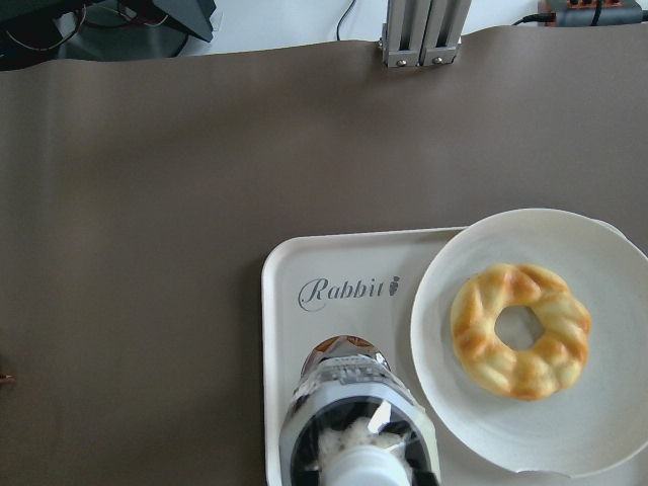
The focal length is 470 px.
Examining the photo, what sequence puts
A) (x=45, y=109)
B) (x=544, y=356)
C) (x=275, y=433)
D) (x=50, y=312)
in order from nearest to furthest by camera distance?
(x=544, y=356) → (x=275, y=433) → (x=50, y=312) → (x=45, y=109)

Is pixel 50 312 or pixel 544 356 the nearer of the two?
pixel 544 356

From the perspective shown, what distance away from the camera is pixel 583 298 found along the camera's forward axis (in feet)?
1.24

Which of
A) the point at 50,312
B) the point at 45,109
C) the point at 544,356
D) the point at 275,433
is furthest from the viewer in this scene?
the point at 45,109

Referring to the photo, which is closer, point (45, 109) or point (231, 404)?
point (231, 404)

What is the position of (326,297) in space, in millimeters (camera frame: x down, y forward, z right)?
(48, 400, 1)

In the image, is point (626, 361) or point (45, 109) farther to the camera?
point (45, 109)

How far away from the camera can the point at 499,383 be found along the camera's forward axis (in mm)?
350

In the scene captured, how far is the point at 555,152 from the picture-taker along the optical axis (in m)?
0.41

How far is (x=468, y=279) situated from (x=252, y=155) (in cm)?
22.0

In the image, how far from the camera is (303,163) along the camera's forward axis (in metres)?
0.43

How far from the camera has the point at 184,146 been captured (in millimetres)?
438

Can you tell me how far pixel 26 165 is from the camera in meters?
0.45

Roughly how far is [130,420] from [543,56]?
487mm

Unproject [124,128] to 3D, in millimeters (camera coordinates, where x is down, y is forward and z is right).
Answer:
(-108, 447, -192)

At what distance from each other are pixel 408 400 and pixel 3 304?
1.302 ft

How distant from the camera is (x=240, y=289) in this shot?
40.8 cm

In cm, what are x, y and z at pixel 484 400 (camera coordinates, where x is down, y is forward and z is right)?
(12.6, 37.1, 12.6)

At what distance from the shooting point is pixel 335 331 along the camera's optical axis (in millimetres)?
395

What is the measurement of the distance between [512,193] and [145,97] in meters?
0.35

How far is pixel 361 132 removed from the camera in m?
0.43

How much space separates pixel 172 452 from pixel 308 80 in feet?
1.14

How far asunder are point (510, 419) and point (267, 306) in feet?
0.70
